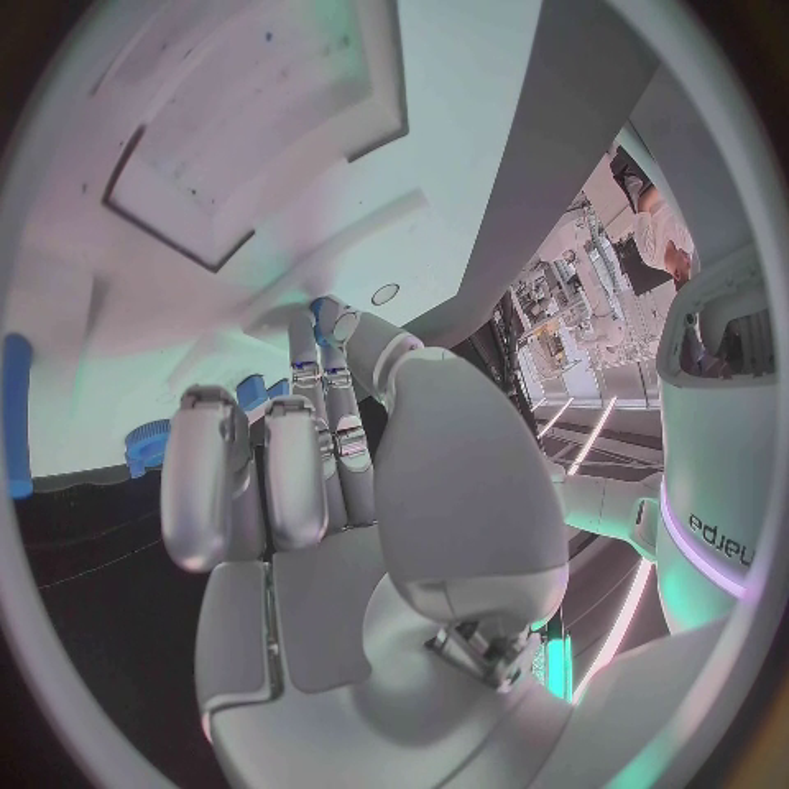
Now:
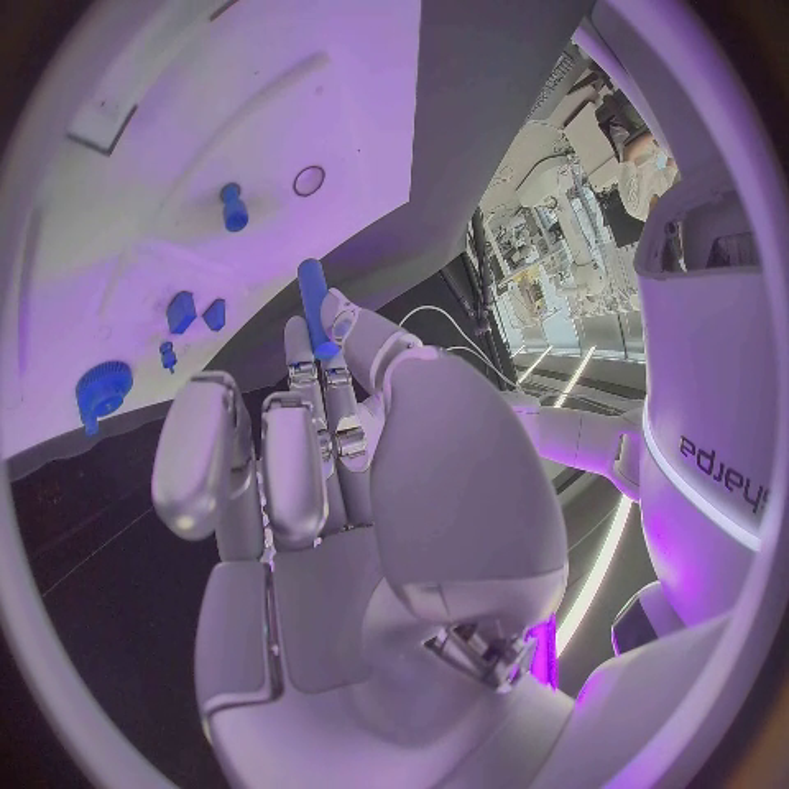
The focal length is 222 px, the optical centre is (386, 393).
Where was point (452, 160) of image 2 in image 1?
[497, 260]
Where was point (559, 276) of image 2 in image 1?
[579, 329]
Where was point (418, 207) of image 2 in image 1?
[462, 296]
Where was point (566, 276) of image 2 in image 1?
[585, 328]
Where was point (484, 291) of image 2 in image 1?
[510, 357]
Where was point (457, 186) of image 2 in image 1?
[497, 277]
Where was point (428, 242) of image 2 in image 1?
[464, 320]
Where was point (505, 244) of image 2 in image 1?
[525, 297]
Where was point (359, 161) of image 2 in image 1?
[426, 275]
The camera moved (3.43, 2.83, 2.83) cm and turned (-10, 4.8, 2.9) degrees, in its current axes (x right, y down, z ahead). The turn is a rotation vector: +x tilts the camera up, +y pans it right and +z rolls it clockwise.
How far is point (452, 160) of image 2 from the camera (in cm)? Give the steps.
Same point in image 1: (497, 260)
Lens distortion: too large to triangulate
Estimated depth ≈ 17.6 cm
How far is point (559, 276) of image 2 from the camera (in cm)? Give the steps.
Same point in image 1: (579, 329)
Lens distortion: too large to triangulate
Estimated depth ≈ 254.9 cm
